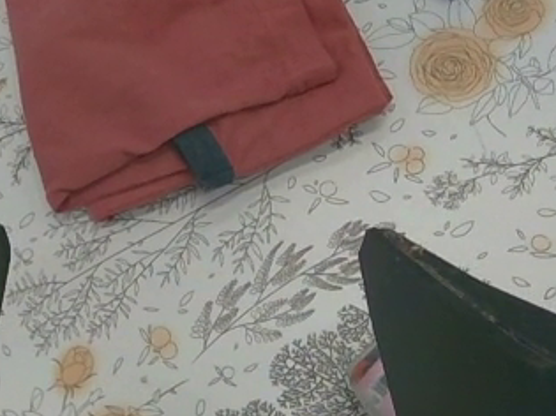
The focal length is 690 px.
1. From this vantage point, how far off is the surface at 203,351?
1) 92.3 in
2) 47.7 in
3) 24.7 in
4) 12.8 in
4)
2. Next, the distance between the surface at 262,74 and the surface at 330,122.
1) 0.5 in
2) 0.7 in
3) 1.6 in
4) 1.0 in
3)
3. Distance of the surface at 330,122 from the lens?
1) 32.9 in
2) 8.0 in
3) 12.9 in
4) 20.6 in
3)
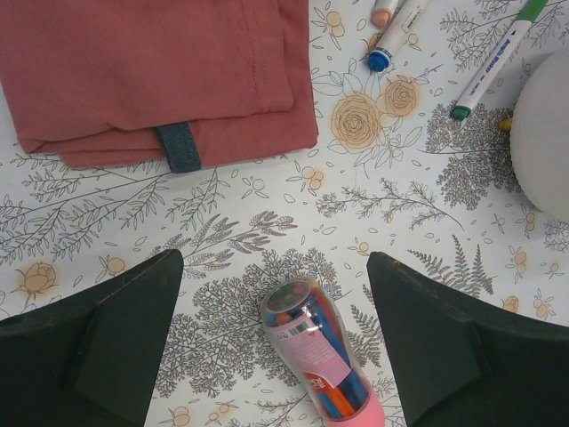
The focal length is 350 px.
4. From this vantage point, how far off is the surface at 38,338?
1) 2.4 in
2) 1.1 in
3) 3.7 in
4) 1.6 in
1)
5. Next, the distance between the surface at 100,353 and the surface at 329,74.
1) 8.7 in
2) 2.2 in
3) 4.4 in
1)
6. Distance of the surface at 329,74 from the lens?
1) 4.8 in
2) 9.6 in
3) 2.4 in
2)
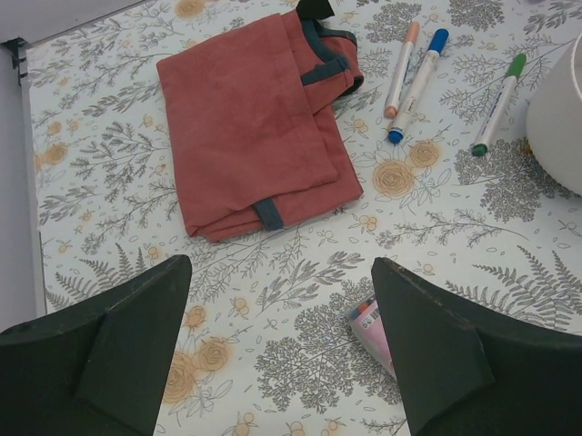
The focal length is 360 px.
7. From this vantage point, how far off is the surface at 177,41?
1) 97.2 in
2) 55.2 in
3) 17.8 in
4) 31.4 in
3)
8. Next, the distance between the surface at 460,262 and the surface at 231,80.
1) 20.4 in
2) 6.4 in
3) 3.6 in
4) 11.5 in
4)
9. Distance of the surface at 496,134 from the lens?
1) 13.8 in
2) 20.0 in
1)
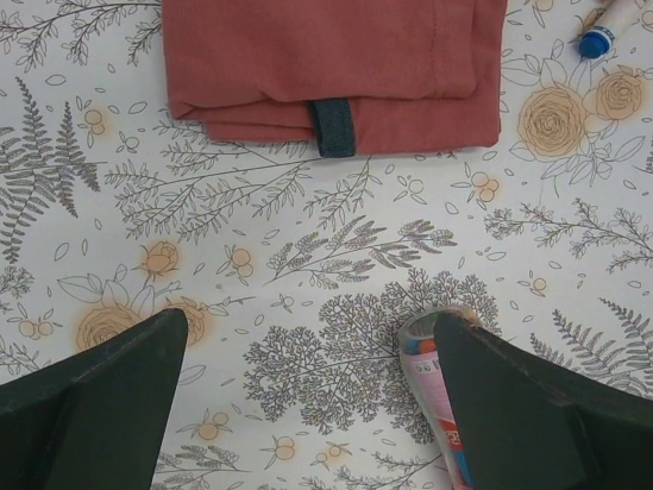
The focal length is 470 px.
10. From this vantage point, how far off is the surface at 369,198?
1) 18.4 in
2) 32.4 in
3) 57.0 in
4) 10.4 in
4)
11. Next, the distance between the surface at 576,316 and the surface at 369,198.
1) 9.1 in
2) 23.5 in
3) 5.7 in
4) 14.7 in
3)
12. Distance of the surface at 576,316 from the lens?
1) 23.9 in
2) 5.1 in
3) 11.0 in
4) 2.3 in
3)
